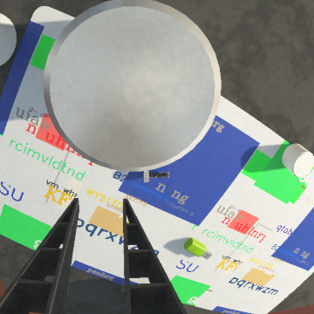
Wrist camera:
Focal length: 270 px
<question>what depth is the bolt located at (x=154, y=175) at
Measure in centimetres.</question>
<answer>Looks like 23.5 centimetres.</answer>
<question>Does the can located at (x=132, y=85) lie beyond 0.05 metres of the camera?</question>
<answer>yes</answer>
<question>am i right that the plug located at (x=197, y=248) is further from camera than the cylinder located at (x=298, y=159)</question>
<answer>yes</answer>
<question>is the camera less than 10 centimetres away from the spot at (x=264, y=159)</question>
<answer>no</answer>
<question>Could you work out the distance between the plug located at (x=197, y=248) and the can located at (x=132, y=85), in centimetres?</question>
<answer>Somewhere around 21.6 centimetres.</answer>
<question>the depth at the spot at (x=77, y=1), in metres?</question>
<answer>That's 0.178 metres.</answer>
